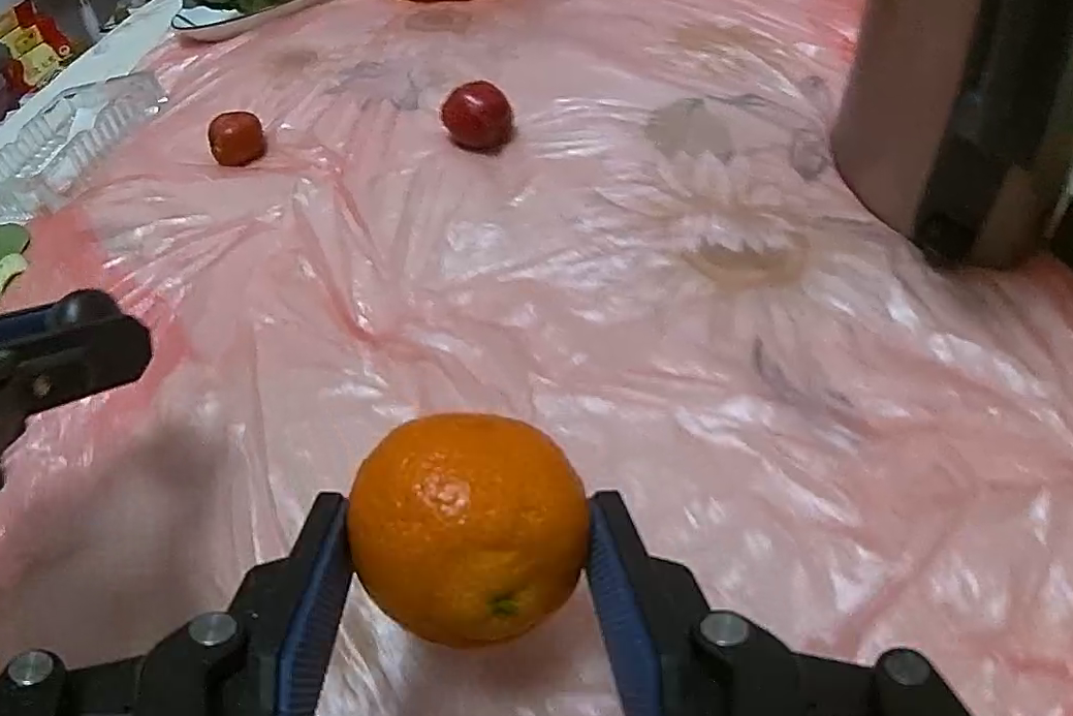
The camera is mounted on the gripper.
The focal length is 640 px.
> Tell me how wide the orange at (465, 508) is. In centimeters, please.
About 4.2cm across.
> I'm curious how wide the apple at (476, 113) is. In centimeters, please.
Around 3.4cm, I'd say.
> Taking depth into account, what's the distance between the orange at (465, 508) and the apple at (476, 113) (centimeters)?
About 24.0cm apart.
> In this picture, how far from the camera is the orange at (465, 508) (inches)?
Approximately 3.9in.
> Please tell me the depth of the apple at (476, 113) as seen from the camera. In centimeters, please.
Its depth is about 29.5cm.
